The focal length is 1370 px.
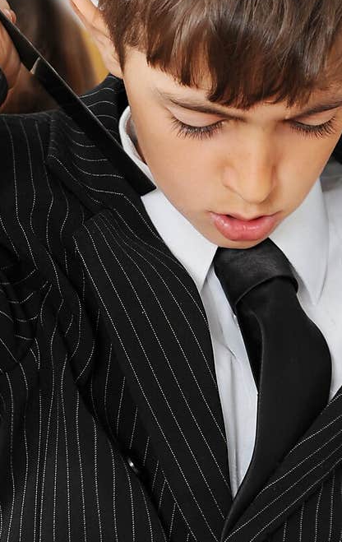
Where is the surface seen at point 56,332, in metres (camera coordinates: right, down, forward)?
(-0.09, 0.05, 1.05)

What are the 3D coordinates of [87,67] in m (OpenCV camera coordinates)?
(-0.13, -0.31, 2.08)

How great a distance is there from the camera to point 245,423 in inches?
42.2

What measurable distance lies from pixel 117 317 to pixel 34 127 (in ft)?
0.59

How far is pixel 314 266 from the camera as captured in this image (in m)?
1.13

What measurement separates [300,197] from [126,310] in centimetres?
17

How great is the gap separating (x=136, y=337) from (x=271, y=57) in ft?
0.85

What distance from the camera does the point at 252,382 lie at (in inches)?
42.6

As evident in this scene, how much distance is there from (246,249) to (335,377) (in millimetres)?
126

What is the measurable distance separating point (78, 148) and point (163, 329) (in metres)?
0.16

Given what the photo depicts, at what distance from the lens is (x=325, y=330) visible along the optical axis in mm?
1113

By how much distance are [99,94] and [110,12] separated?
0.51ft

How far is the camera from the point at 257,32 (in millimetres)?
910

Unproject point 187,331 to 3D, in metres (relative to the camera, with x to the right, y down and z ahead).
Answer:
(0.01, 0.05, 1.05)

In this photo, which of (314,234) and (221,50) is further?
(314,234)

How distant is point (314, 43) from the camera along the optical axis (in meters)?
0.92

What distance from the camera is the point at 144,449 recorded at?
1056 millimetres

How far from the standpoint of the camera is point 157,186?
3.55 feet

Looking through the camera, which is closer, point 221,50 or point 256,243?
point 221,50

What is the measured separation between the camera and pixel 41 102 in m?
1.84
